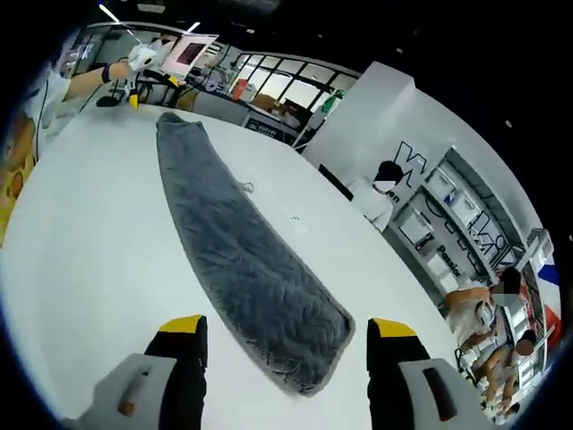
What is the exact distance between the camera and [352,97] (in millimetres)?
2168

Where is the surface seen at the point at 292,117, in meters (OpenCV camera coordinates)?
(0.058, -1.638, 2.409)

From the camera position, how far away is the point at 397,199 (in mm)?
2081

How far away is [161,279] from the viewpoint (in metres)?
0.171

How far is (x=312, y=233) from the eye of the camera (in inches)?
17.57

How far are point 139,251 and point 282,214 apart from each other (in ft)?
1.028

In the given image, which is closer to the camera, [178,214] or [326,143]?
[178,214]

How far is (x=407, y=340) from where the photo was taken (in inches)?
2.68

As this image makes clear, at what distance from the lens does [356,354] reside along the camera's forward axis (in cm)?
24.0

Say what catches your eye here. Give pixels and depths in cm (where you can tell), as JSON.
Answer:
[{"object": "tabletop", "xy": [81, 241]}, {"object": "towel", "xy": [242, 260], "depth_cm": 23.6}]

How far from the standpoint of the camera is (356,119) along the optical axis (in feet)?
7.236

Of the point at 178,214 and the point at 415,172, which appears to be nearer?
the point at 178,214

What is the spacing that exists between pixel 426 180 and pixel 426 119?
1034 mm

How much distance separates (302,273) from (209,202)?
0.188 m

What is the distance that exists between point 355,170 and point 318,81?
2534mm

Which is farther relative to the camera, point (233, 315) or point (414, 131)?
point (414, 131)

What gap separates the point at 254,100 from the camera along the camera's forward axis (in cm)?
242.0

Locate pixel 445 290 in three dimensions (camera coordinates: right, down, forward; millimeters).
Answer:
(1562, 605, 1317)
